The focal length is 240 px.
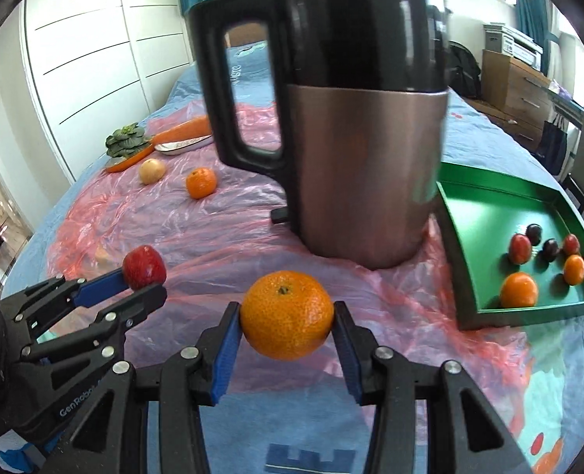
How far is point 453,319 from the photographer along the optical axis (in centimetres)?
15.7

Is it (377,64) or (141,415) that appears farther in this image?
(377,64)

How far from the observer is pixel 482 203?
24.9 centimetres

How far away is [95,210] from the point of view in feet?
1.106

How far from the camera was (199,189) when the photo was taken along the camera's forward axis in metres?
0.311

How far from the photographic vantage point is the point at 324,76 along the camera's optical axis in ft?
0.387

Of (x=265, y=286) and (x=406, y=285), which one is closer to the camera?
(x=265, y=286)

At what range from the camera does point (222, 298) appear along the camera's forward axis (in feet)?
0.651

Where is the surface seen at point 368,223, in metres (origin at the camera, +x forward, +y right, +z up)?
(0.183, 0.060, 0.011)

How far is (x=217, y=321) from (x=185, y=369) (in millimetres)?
127

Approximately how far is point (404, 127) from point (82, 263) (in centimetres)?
42.0

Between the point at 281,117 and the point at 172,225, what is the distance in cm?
20.3

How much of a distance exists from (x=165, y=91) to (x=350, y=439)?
6.188 feet

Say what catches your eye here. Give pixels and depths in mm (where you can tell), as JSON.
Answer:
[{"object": "green tray", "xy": [499, 197]}, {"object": "mandarin", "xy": [287, 315], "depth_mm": 97}, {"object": "electric kettle", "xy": [352, 140], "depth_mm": 140}]

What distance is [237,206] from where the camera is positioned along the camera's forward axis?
0.288 m

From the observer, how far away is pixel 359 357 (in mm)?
72

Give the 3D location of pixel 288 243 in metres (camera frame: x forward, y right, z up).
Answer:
(0.239, -0.004, -0.007)

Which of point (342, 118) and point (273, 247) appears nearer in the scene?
point (342, 118)
